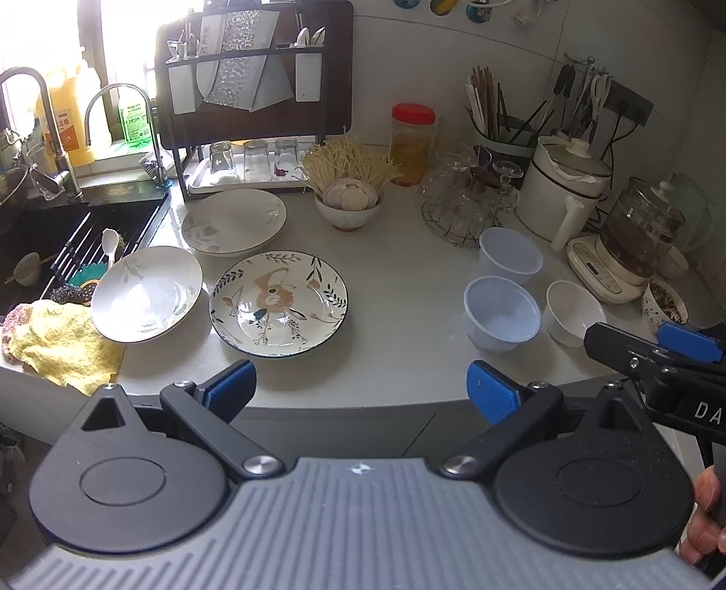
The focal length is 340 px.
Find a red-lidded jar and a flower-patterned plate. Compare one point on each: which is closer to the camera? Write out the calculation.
Red-lidded jar: pixel (413, 145), depth ≈ 67.3 cm
Flower-patterned plate: pixel (278, 304), depth ≈ 45.8 cm
Depths: 45.8 < 67.3
Answer: flower-patterned plate
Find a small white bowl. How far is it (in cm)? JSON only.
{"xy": [574, 312], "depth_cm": 49.6}
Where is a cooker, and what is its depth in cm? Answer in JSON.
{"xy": [563, 191], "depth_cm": 56.0}
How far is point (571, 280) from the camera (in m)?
0.572
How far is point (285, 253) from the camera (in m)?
0.497
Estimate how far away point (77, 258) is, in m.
0.566
